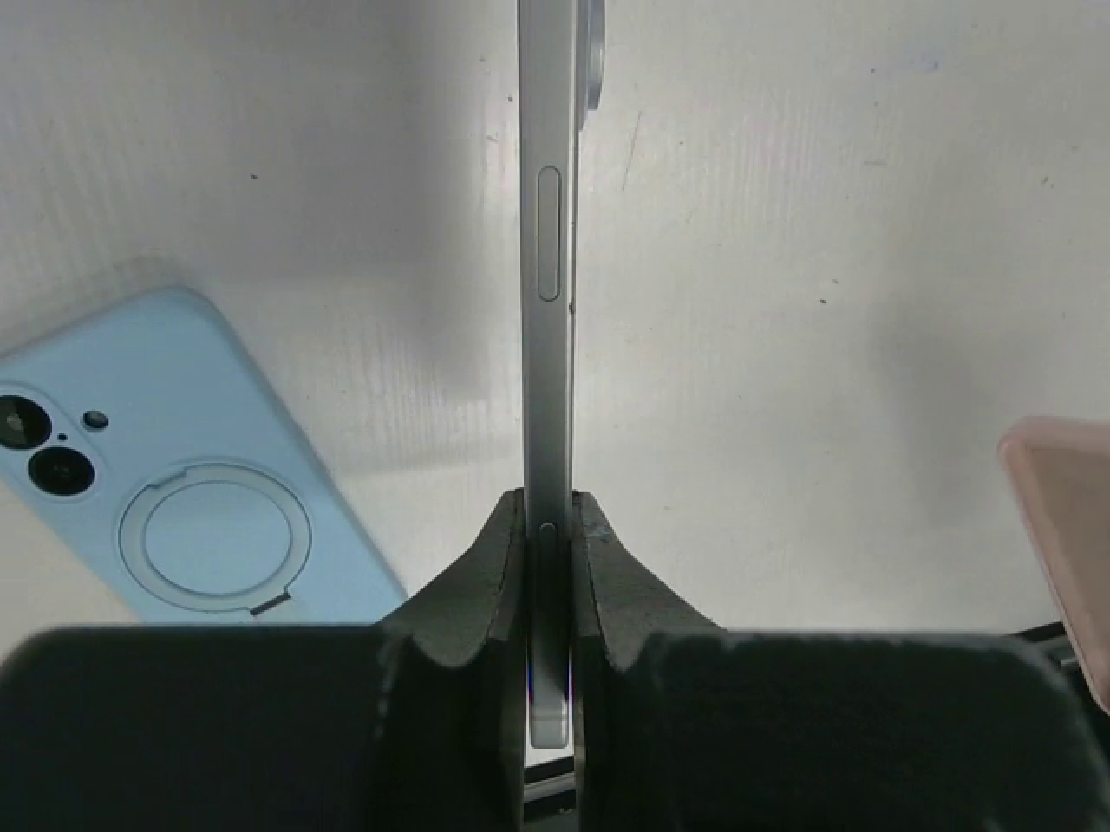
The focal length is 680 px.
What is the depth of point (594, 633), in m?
0.075
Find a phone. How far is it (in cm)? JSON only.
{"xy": [151, 446], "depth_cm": 19.9}
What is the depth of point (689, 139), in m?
0.220
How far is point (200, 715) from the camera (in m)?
0.032
